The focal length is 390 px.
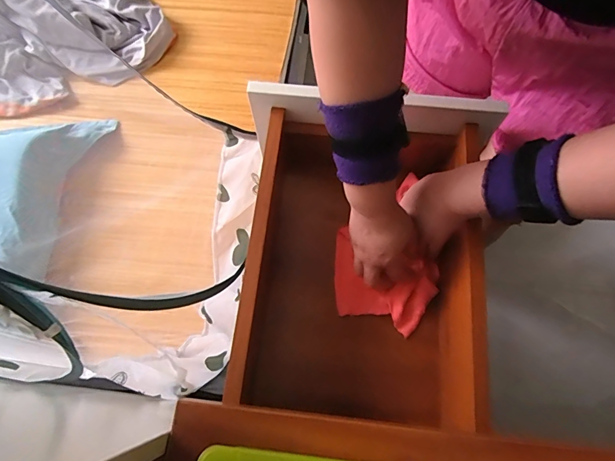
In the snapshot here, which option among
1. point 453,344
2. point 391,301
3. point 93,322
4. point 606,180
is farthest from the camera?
point 391,301

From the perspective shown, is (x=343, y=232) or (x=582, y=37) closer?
(x=582, y=37)

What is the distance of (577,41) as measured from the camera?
36.5cm

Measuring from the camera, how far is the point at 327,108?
37.2 cm

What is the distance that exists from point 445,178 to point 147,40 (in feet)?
2.382

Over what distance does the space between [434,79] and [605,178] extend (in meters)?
0.336

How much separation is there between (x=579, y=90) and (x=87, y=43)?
35.26 inches

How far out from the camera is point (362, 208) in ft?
1.458

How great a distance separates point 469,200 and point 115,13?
0.852 metres

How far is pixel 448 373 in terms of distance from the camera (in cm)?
48.0

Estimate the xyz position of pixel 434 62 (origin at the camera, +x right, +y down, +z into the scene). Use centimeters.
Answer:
(18.1, -24.1, 55.3)

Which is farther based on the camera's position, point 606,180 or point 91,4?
point 91,4

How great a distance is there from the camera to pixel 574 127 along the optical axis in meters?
0.491

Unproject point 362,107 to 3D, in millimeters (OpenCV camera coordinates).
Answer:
(51, -113, 354)

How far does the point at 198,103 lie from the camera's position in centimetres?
83.5

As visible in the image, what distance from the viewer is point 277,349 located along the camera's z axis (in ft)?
2.004

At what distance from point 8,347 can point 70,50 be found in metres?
0.653

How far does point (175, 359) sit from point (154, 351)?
0.036 meters

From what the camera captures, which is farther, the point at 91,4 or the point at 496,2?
the point at 91,4

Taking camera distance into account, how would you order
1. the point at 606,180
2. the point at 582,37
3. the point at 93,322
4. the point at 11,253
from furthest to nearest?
1. the point at 11,253
2. the point at 93,322
3. the point at 582,37
4. the point at 606,180

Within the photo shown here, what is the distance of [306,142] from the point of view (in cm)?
65.4

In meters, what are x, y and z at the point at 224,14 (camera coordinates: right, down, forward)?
(-0.197, -0.515, 0.922)

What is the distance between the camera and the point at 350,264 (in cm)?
56.5
